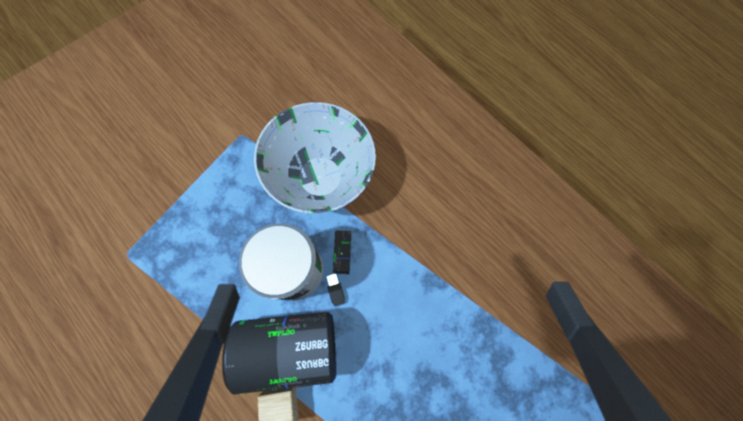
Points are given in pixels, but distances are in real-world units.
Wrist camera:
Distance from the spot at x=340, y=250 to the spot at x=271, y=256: 4.0 inches
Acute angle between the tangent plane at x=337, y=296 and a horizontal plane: 2 degrees
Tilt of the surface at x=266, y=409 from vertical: 90 degrees
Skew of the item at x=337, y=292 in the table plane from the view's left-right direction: 73 degrees
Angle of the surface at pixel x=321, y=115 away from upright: 29 degrees
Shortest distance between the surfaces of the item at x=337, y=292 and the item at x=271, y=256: 0.2 inches
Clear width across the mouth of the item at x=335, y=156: 5.4 inches
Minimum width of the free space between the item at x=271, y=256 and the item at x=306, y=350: 0.7 inches
